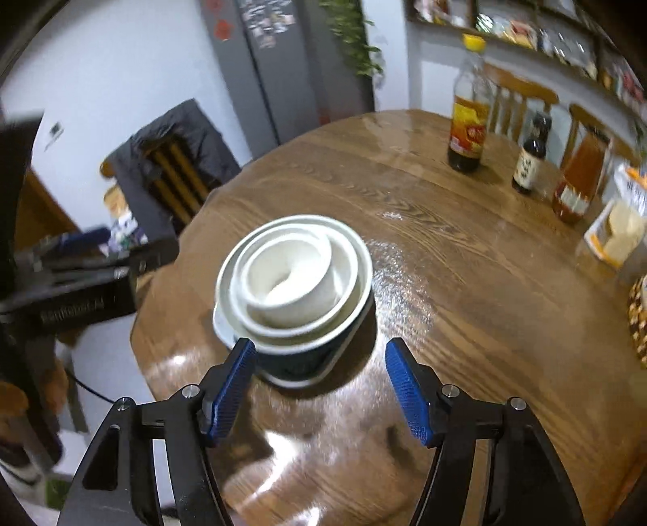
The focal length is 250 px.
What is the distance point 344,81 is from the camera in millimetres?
1028

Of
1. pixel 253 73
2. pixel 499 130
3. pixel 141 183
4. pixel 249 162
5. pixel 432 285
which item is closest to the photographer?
pixel 432 285

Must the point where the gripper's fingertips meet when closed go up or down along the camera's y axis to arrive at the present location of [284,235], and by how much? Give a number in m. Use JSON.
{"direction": "up", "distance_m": 0.074}

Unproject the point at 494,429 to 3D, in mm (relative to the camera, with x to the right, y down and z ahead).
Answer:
(62, 55, 60)

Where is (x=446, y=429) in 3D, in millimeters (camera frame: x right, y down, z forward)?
(40, 48, 61)

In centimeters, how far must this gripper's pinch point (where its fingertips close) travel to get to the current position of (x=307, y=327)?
5.8

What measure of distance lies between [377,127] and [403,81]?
92.7 centimetres

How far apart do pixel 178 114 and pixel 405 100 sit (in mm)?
1154

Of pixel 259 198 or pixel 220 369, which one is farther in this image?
pixel 259 198

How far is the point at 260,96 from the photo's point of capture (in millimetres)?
1196

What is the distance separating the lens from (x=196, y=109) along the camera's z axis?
70.3 cm

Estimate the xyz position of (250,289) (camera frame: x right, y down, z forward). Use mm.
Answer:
(-61, 11, 209)

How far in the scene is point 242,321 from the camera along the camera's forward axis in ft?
0.649

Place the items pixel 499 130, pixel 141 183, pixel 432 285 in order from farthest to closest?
pixel 499 130
pixel 141 183
pixel 432 285

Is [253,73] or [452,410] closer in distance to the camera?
[452,410]

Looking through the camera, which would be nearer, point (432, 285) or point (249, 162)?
point (432, 285)

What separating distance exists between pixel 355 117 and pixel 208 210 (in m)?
0.429

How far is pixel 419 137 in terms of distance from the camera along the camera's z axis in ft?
1.462

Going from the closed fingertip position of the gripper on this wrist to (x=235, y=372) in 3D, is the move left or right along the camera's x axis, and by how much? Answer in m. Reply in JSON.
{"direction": "left", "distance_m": 0.035}

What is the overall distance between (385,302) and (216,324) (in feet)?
0.598

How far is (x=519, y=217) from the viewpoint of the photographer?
29.1 cm

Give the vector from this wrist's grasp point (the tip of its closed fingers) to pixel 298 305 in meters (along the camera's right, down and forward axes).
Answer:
(-0.018, -0.015, 0.058)

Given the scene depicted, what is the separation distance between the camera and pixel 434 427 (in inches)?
2.48

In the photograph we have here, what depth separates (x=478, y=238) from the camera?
28.4 centimetres

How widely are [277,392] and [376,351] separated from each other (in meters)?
0.106

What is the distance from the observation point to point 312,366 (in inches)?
8.28

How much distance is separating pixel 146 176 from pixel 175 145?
6.69 inches
